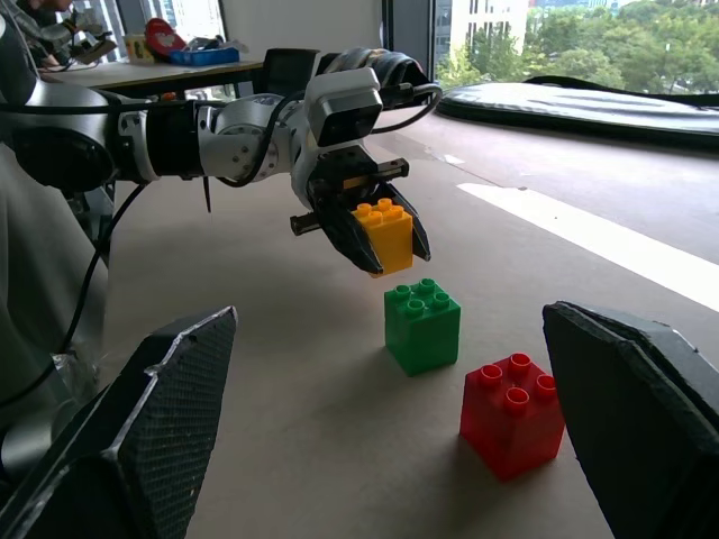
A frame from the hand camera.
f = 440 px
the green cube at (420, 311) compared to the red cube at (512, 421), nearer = red cube
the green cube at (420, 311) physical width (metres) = 0.041
